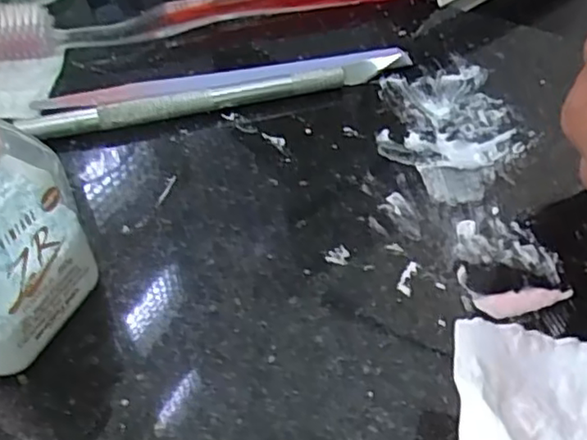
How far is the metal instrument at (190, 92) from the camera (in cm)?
22.5
